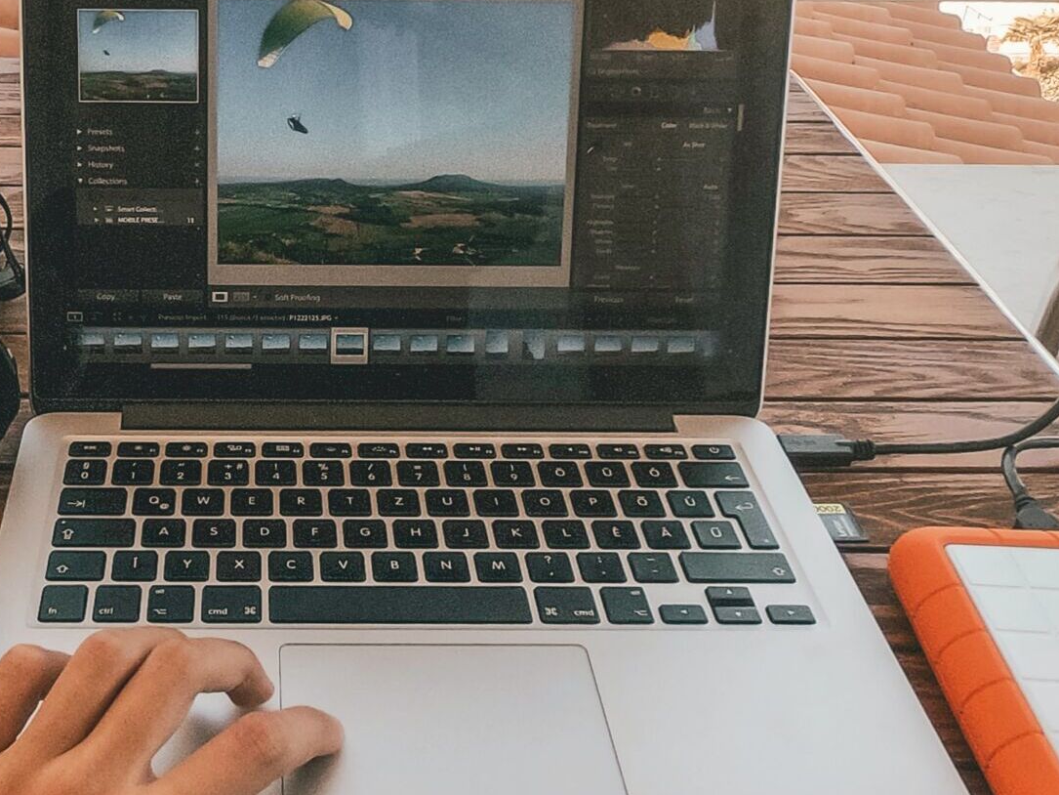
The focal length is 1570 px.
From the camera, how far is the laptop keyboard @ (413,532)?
Approximately 54.7 cm

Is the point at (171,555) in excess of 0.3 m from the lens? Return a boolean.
True

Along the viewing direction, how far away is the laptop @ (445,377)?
Approximately 60.1 cm

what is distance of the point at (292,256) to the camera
Approximately 59.8 cm

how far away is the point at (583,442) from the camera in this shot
Approximately 59.2 cm

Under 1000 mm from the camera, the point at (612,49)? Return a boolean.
True

